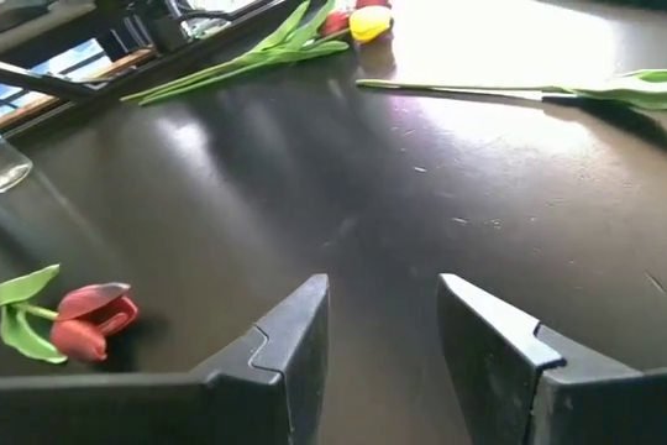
Does aligning the hand with the stem seen at 33,309 involve moving right? Return JSON.
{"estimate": false}

From the wrist cam's point of view, where is the bloom seen at 96,309 relative to the gripper's aim, horizontally and vertically? Use cm. Return JSON. Positive means right and up.
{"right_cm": -16.7, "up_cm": -7.8}

How much do I need to move up or down, in my own frame, to center the gripper on the yellow tulip seen at 372,17? Use cm. Return JSON. Count up as positive.
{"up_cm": 11.6}

If we only count the gripper's forward direction, how far is the stem seen at 33,309 from the fingertips? Use cm. Return JSON.
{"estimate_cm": 13.6}

Given the gripper's current pointing direction, how far ahead of the fingertips is the yellow tulip seen at 372,17? Use cm. Return JSON.
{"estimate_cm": 42.0}

